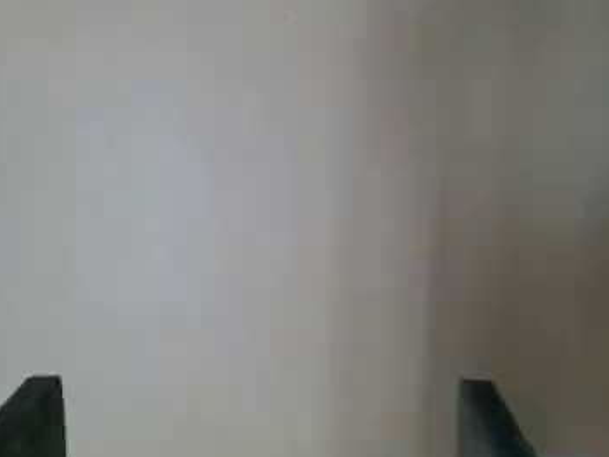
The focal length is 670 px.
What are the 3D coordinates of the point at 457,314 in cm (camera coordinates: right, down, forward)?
(13.9, 7.7, 62.0)

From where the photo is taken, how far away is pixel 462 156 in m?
0.579

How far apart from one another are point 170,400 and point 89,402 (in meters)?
0.077

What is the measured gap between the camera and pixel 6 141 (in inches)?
22.67

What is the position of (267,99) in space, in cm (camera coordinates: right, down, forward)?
(-3.2, -11.0, 56.5)

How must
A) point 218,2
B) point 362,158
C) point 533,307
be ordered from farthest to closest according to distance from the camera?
point 533,307
point 362,158
point 218,2

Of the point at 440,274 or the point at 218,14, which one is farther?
the point at 440,274

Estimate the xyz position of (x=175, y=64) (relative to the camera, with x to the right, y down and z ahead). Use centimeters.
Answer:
(-10.9, -13.8, 55.7)

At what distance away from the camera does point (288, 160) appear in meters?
0.580

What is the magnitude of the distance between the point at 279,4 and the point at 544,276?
0.335 metres

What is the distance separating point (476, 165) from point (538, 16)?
0.134 meters

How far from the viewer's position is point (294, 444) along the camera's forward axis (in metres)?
0.658

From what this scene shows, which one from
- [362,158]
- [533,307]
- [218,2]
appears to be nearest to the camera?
[218,2]

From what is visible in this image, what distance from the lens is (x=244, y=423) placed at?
652mm

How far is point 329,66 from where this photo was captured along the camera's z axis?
557 mm

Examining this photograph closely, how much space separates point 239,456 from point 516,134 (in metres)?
0.396

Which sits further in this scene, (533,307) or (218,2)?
(533,307)

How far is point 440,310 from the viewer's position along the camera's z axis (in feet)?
2.033

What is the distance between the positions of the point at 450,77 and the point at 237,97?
0.181 metres

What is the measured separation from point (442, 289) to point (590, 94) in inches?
8.39

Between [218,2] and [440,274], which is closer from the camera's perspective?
[218,2]

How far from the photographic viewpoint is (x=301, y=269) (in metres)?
0.608

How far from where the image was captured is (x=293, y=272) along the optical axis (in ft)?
1.998
